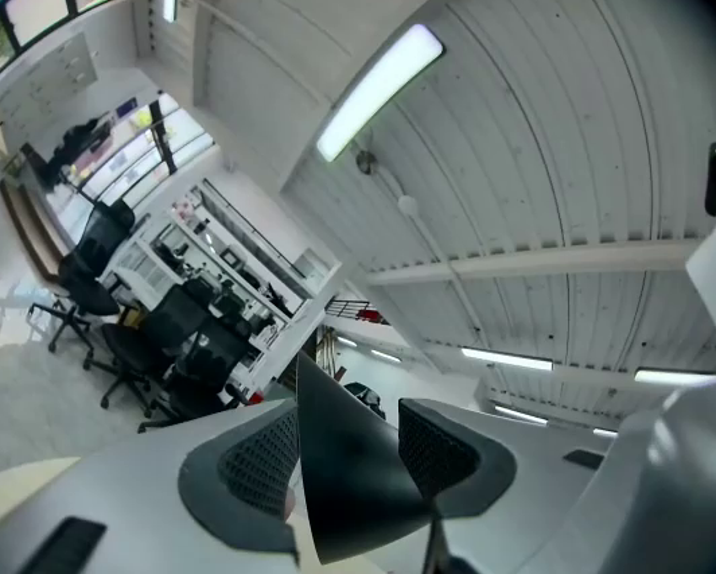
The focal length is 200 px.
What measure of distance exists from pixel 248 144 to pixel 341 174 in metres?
1.543

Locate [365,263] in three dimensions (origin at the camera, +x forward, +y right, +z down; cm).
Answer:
(321.2, 11.8, -37.5)

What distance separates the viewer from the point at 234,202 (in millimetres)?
6492

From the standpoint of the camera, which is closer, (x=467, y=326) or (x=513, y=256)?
(x=513, y=256)

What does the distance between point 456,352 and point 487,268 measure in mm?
2345

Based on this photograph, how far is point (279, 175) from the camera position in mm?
2555

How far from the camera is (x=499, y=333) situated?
8.264 feet

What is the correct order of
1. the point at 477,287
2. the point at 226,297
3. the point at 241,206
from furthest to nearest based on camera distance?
the point at 241,206 → the point at 477,287 → the point at 226,297

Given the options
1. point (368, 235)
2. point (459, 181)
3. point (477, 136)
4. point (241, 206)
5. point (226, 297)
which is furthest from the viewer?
point (241, 206)

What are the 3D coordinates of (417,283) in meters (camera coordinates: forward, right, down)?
(2.822, 0.846, -0.053)

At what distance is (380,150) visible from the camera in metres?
1.619

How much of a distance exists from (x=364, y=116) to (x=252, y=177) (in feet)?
6.592

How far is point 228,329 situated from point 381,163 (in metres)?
2.037

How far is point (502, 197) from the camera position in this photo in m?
1.334

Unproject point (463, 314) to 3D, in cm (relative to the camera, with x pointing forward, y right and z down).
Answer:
(271.7, 151.1, 37.7)

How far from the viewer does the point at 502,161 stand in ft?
3.731

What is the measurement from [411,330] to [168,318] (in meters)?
3.809

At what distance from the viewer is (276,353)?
2376mm

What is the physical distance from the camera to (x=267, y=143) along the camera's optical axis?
7.046 ft

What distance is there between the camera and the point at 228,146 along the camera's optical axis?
217.7cm

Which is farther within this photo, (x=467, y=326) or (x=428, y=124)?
(x=467, y=326)

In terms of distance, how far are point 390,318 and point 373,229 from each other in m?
1.788

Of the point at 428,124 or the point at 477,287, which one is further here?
the point at 477,287
